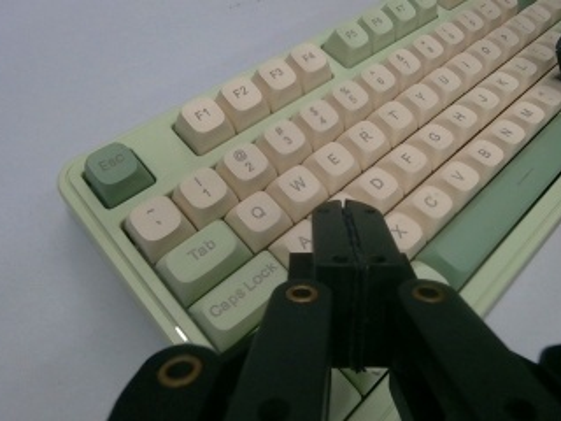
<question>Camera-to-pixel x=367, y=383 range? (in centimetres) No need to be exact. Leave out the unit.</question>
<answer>10</answer>
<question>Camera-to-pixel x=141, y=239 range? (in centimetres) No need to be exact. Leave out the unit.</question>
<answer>13</answer>
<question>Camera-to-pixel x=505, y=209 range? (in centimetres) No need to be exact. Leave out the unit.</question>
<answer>14</answer>
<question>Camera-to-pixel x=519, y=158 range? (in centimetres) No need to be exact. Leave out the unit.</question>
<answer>16</answer>
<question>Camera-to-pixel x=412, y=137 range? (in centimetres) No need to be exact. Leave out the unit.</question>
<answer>16</answer>
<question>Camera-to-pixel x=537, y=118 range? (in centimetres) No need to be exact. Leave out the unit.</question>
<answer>16</answer>
